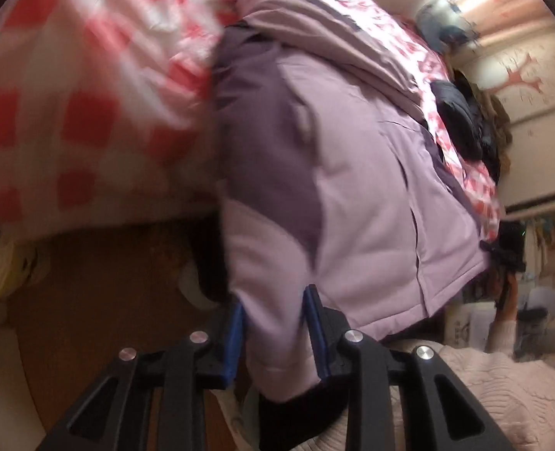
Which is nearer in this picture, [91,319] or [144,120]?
[144,120]

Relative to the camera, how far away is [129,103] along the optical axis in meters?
0.154

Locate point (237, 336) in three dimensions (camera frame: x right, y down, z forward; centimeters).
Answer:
(-1.6, 4.4, 8.7)

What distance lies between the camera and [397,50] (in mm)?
700

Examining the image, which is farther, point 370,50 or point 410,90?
point 410,90

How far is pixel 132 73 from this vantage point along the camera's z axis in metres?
0.142

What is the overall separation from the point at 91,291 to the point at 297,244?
11.92 inches

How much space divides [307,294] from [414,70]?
1.065 meters

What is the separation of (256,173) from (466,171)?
2.959 feet

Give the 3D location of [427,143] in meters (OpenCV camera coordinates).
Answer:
(0.313, -0.174, 0.408)

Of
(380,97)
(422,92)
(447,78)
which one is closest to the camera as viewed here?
(380,97)

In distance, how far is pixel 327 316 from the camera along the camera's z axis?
9.3cm

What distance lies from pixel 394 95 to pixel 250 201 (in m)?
0.441

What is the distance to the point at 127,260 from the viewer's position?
0.289 metres

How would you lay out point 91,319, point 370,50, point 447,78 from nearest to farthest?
point 91,319
point 370,50
point 447,78

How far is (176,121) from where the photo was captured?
0.627 feet

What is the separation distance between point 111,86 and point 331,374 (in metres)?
0.232

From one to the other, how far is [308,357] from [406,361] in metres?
0.059

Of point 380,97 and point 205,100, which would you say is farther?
point 380,97

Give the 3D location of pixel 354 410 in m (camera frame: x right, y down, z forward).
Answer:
(0.021, 0.050, 0.048)

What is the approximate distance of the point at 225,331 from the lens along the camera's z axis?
0.082 meters

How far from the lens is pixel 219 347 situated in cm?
7.3

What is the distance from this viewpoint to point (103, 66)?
117mm
